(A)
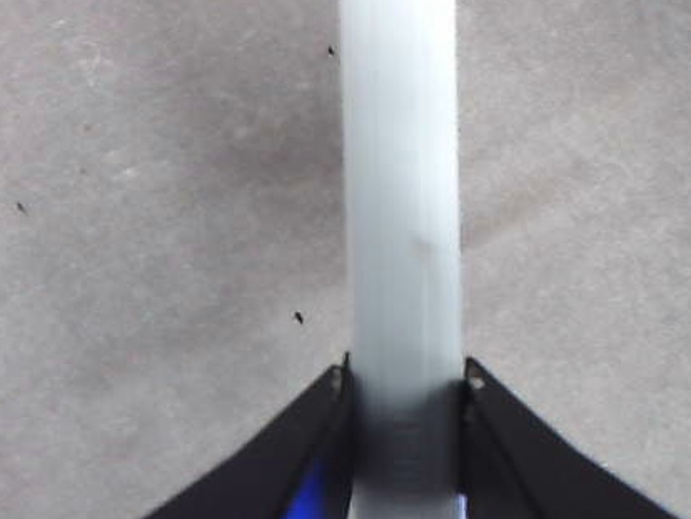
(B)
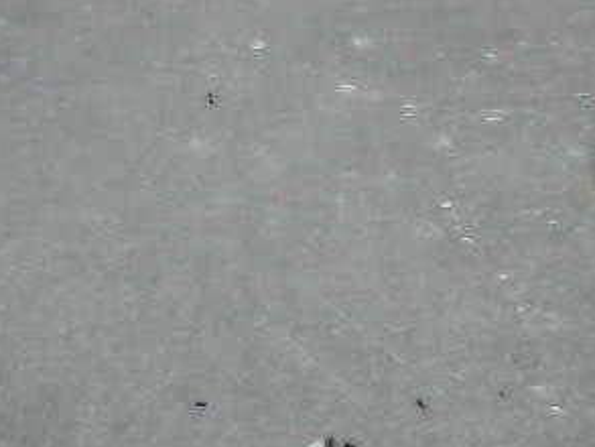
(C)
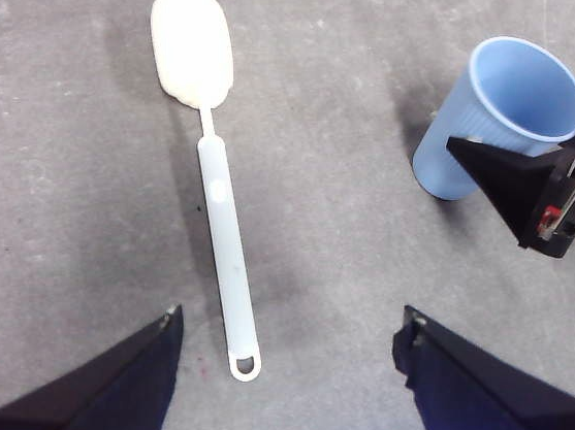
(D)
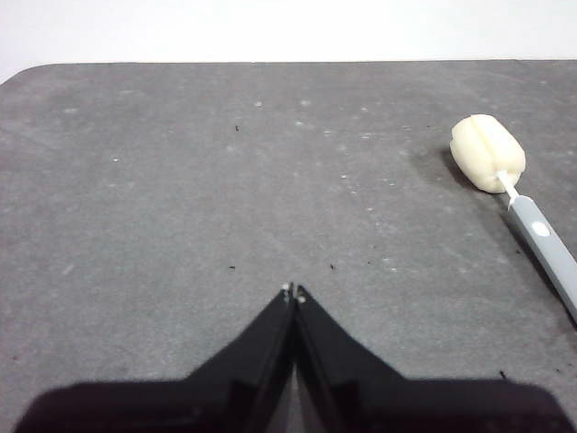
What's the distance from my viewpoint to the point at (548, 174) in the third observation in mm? I'd estimate 277 millimetres.
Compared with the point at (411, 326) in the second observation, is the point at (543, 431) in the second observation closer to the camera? yes
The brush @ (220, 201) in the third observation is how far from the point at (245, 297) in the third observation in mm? Approximately 66 millimetres.
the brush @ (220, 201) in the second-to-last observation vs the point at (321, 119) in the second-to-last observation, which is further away The point at (321, 119) in the second-to-last observation is further.
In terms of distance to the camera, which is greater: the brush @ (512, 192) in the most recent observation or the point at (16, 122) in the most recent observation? Probably the point at (16, 122) in the most recent observation.
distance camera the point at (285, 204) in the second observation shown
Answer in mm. That's 410 millimetres.
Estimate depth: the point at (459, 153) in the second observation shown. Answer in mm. Approximately 453 millimetres.
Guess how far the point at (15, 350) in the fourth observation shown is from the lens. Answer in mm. It's about 243 millimetres away.
